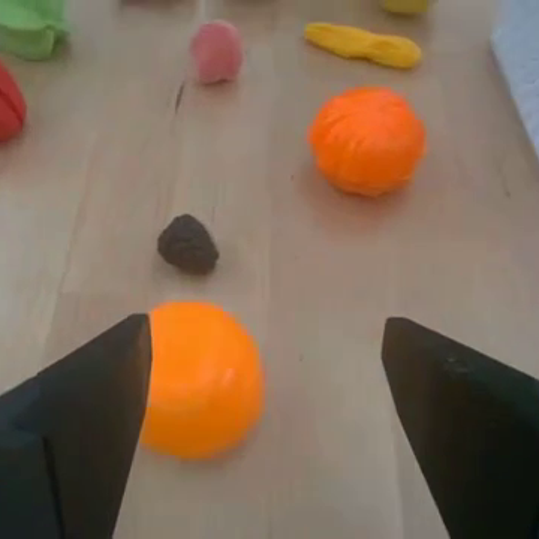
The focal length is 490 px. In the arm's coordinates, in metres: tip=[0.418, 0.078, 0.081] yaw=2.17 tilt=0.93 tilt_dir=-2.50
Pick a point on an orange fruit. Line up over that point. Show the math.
Orange fruit: at (199, 379)
Where the gripper would land: (263, 439)
Offset right in the image ≈ -0.019 m
Offset up in the image ≈ 0.007 m
Image right, in the arm's axes = (cos(yaw), sin(yaw)) = (cos(2.17), sin(2.17)) = (-0.564, 0.826)
Image up, in the arm's axes = (-sin(yaw), cos(yaw)) = (-0.826, -0.564)
Move = offset right × image right + offset up × image up = -0.019 × (-0.564, 0.826) + 0.007 × (-0.826, -0.564) = (0.005, -0.020) m
New position = tip + move = (0.418, 0.078) + (0.005, -0.020) = (0.423, 0.058) m
Length of the move = √(0.005² + (-0.020)²) = 0.021 m
Already lined up (within 0.02 m)? 0.021 ≥ 0.02, so no
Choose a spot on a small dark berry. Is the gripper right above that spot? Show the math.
Small dark berry: at (187, 244)
Where the gripper would land: (263, 439)
Offset right in the image ≈ -0.029 m
Offset up in the image ≈ 0.076 m
Image right, in the arm's axes = (cos(yaw), sin(yaw)) = (cos(2.17), sin(2.17)) = (-0.564, 0.826)
Image up, in the arm's axes = (-sin(yaw), cos(yaw)) = (-0.826, -0.564)
Move = offset right × image right + offset up × image up = -0.029 × (-0.564, 0.826) + 0.076 × (-0.826, -0.564) = (-0.046, -0.067) m
New position = tip + move = (0.418, 0.078) + (-0.046, -0.067) = (0.372, 0.011) m
Length of the move = √((-0.046)² + (-0.067)²) = 0.081 m
Lined up (within 0.02 m)? 0.081 ≥ 0.02, so no
